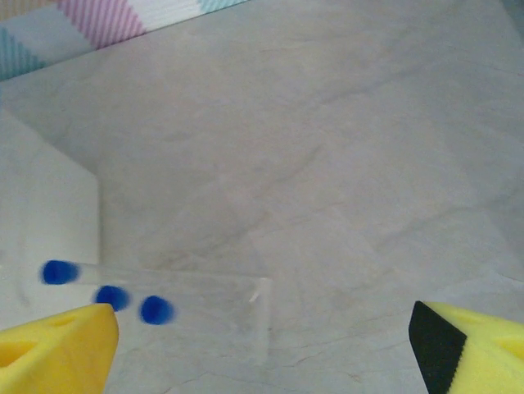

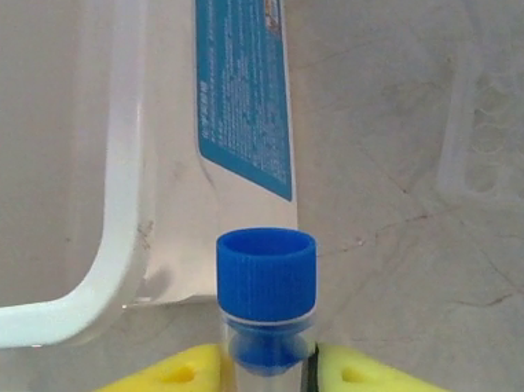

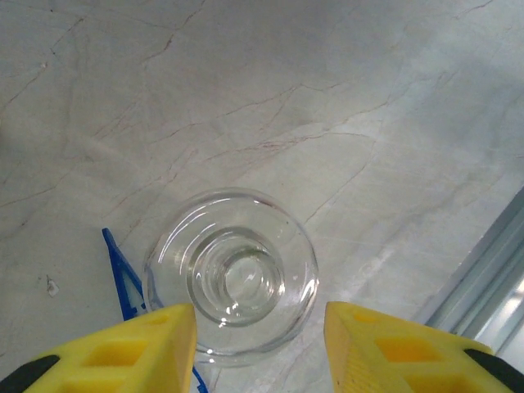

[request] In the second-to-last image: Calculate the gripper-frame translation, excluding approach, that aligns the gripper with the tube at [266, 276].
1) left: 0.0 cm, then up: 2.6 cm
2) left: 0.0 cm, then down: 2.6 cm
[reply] 1
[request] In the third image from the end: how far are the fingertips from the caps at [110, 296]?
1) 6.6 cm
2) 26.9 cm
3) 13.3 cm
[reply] 3
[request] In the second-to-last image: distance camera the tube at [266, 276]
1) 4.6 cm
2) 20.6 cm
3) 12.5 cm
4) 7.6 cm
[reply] 4
